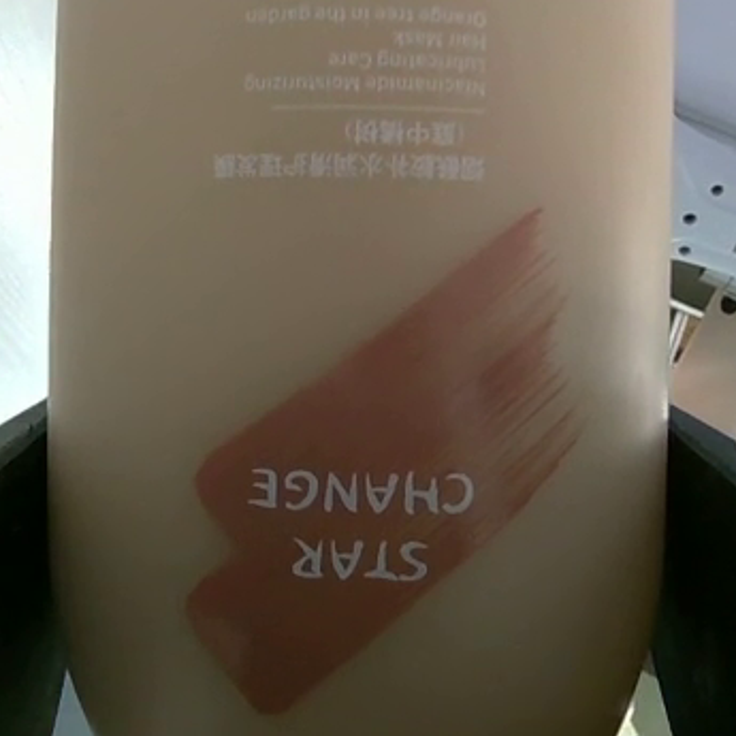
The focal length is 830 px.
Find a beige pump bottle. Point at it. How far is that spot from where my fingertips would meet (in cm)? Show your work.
Where the fingertips would meet: pixel (363, 391), depth ≈ 14.9 cm
Beige pump bottle: pixel (363, 131), depth ≈ 8.8 cm
Forward = object depth − fingertip depth = 8.8 − 14.9 = -6.1 cm
Right of the fingertips ≈ 0.1 cm
Down from the fingertips ≈ -3.5 cm
Total distance = √(forward² + right² + down²) = √((-6.1)² + 0.1² + (-3.5)²) = 7.0 cm
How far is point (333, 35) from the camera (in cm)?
8.7
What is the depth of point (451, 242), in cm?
8.8
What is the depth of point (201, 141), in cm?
8.9
